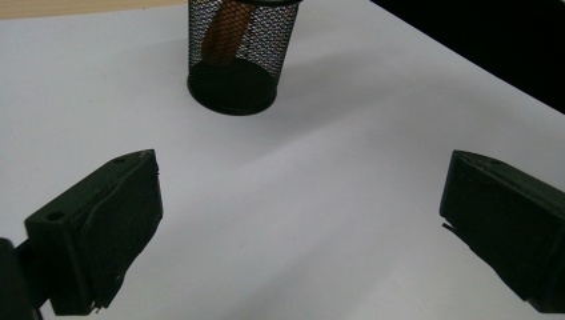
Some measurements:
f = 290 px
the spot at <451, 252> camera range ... 0.208 meters
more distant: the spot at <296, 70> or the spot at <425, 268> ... The spot at <296, 70>
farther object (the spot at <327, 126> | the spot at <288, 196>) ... The spot at <327, 126>
